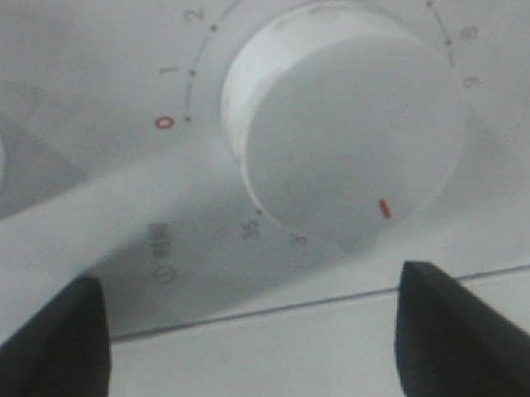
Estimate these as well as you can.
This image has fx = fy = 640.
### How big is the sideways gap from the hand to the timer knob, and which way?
Right by 1.1 cm.

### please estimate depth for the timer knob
9.4 cm.

